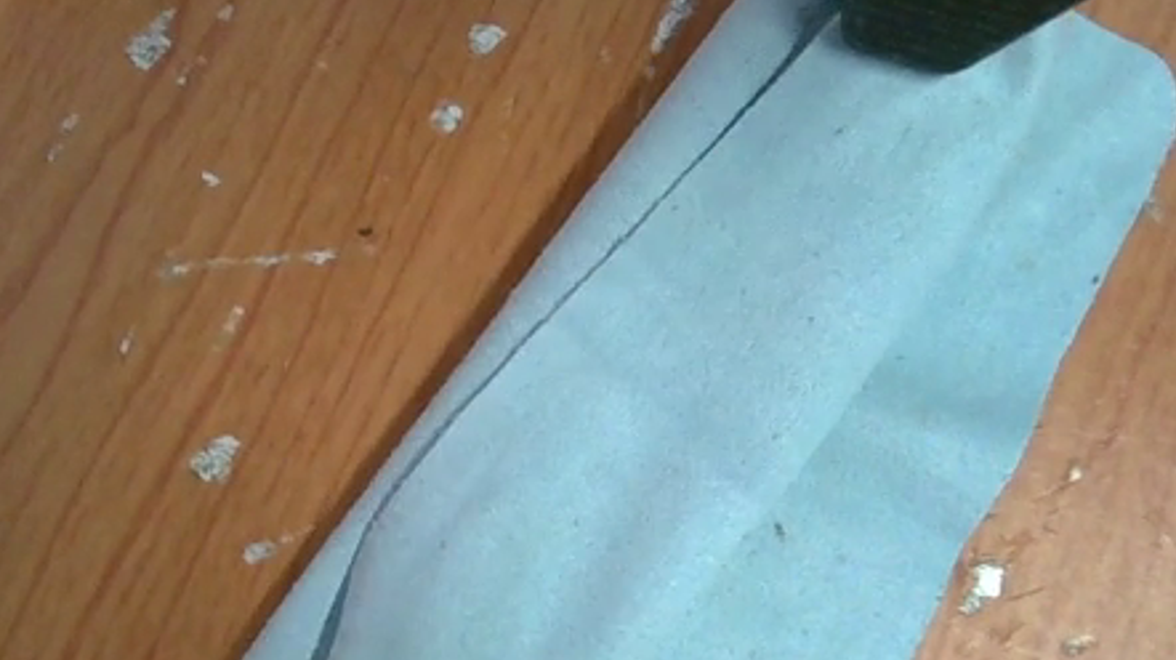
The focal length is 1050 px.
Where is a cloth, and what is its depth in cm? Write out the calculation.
Position in the image: (655, 549)
Opposite edges: (513, 293), (941, 591)
Size in pixels = sqrt((941 - 513)^2 + (591 - 293)^2) = 522 px
Actual size: about 6.1 cm
Distance = focal length * actual size / size in pixels = 1050 * 6.1 / 522 = 12.3 cm
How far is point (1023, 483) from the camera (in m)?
0.123
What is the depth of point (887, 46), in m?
0.117
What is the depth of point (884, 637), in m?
0.119
